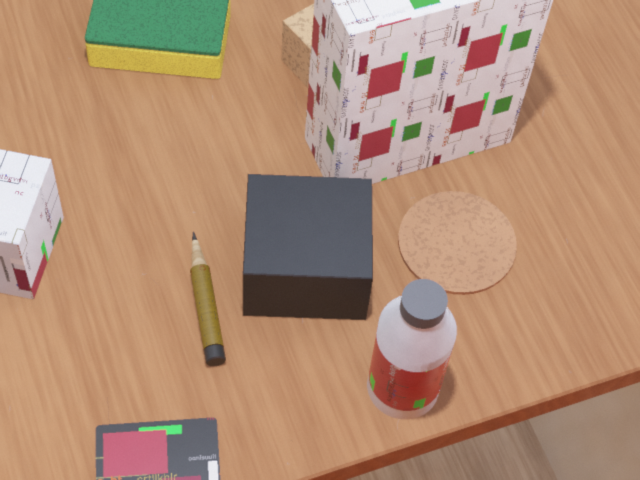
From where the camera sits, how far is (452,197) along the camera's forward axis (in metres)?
1.03

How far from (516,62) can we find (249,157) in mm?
228

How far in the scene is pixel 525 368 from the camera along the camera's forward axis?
96.3 cm

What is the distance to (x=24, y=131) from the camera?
1.05 meters

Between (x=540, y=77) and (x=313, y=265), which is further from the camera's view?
(x=540, y=77)

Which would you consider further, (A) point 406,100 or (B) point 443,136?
(B) point 443,136

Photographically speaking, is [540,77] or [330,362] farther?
[540,77]

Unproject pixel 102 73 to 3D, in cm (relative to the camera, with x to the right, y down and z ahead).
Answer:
(-18.2, -14.0, 108.7)

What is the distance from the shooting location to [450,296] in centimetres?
99.2

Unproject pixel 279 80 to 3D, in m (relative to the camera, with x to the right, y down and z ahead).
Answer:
(-0.034, -0.134, 1.093)

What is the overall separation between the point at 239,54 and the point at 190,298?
0.24 m

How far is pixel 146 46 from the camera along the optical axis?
1060 mm

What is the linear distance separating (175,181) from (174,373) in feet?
0.56

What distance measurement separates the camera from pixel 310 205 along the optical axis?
953 millimetres

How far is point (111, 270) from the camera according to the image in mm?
988

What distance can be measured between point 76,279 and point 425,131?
0.953ft

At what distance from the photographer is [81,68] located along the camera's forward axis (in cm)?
108.9

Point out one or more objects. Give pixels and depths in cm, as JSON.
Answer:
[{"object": "coaster", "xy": [457, 242], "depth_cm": 101.3}, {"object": "box", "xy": [308, 247], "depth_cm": 93.4}]
